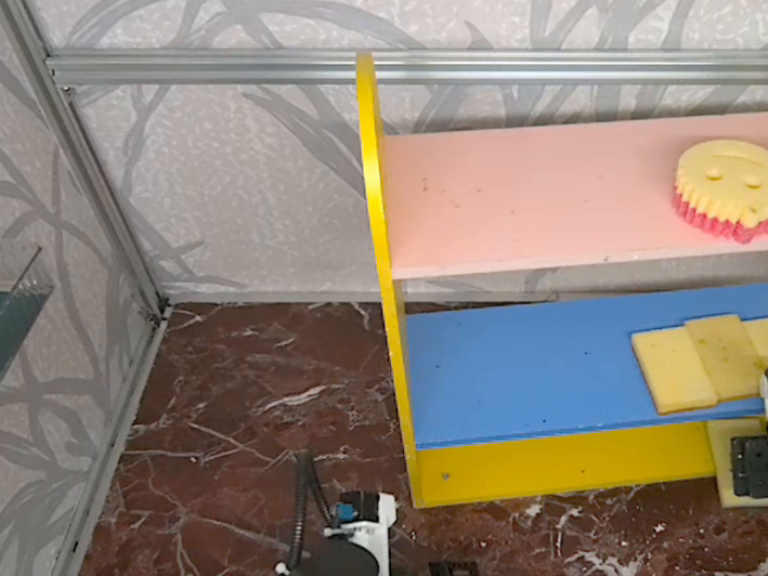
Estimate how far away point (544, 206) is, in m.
0.748
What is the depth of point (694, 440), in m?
1.079
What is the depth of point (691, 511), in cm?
100.4
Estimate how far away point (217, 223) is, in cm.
117.1
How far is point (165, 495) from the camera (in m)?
1.020
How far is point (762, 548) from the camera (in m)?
0.975
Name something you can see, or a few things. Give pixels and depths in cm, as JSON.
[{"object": "orange sponge", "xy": [671, 362], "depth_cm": 95.2}, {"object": "yellow sponge", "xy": [729, 357], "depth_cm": 95.0}, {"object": "green sponge near shelf", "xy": [716, 432], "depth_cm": 103.0}, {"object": "yellow pink blue shelf", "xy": [521, 277], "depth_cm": 126.7}]
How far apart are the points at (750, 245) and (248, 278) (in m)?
0.826
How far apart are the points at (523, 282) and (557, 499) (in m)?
0.400
